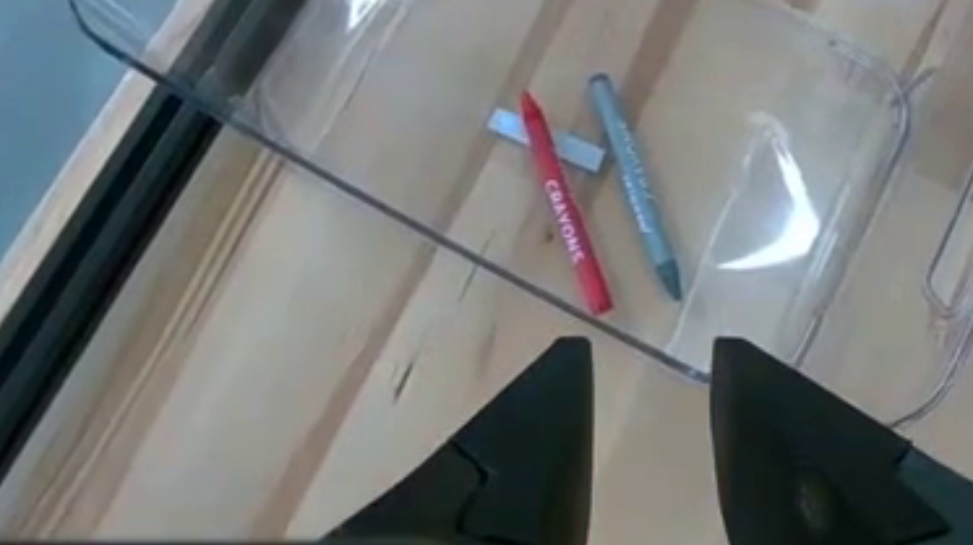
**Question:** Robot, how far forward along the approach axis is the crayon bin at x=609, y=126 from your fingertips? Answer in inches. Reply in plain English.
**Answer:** The approach depth from the fingertips to the crayon bin at x=609, y=126 is about 8.6 inches.

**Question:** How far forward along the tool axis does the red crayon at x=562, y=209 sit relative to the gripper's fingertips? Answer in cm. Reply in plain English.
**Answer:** Ignoring sideways offset, the red crayon at x=562, y=209 is ahead of the fingertips along the gripper's axis by 19.8 centimeters.

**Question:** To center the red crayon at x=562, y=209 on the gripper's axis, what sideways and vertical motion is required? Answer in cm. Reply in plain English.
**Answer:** To center the red crayon at x=562, y=209 on the tool axis, the gripper moves 2.0 centimeters to the left and 4.2 centimeters down.

